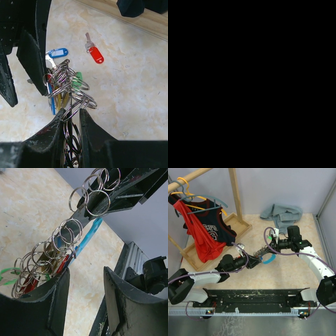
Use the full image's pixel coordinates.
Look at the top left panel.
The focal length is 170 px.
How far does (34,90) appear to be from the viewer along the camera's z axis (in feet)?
1.236

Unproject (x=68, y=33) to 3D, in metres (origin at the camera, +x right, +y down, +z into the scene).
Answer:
(-0.041, -0.132, 0.433)

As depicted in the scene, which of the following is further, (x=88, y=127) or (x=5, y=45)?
(x=5, y=45)

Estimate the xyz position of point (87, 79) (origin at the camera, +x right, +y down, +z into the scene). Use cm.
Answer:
(0.7, -1.0, 38.0)

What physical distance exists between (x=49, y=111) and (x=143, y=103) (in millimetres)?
203

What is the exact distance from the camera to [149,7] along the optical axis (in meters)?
0.406

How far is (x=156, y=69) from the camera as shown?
0.382 m

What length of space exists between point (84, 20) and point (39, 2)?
0.288 m

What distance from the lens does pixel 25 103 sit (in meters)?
0.366

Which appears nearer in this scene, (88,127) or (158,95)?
(88,127)

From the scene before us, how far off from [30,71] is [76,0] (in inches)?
13.57

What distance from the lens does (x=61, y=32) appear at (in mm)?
435

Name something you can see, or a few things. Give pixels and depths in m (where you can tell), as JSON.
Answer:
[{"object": "red-tagged key", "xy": [92, 51], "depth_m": 0.405}, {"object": "blue-tagged key", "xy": [55, 53], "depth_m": 0.408}, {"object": "keyring", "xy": [66, 78]}]

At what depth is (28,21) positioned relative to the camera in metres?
0.189

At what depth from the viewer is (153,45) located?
0.407 m

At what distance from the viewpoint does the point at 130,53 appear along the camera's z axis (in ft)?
1.314

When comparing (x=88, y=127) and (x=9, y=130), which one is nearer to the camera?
(x=88, y=127)

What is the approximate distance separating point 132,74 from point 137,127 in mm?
121
